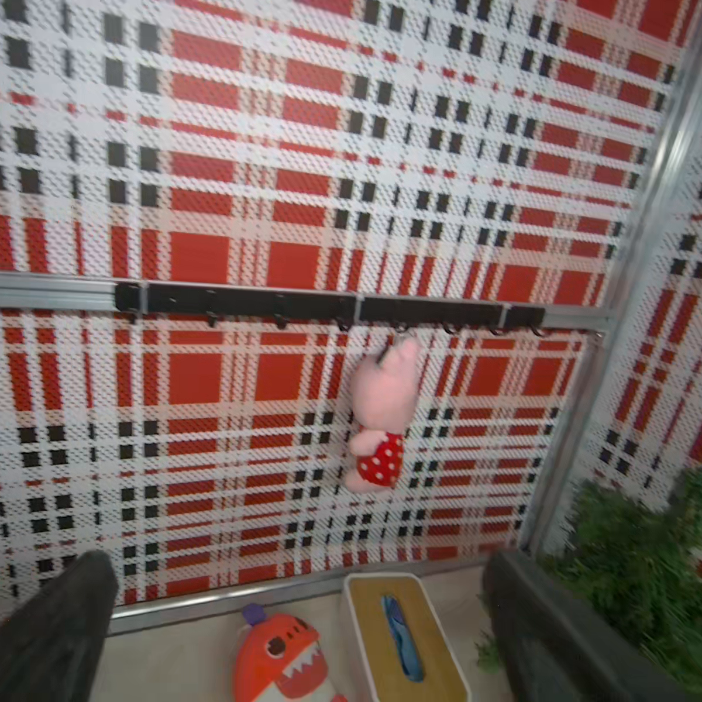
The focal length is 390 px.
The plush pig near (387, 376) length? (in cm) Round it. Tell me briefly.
Around 19cm long.
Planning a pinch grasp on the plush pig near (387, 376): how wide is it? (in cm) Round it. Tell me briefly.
Roughly 8cm.
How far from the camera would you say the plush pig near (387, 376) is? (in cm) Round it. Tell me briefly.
Maybe 49cm.
